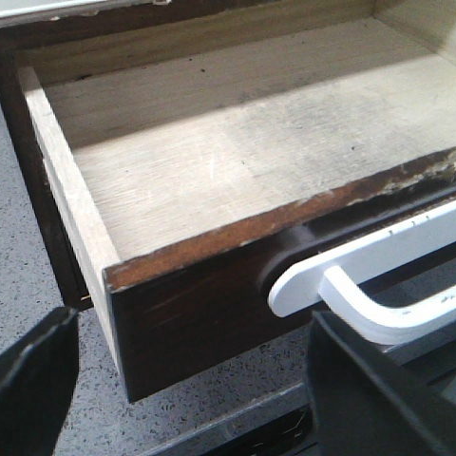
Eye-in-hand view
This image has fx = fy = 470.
| finger alignment to the drawer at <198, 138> | right: 5mm / up: 10mm |
| forward reach from the fingertips to the drawer | 196mm |
| lateral correction for the white handle at <329, 275> | right |
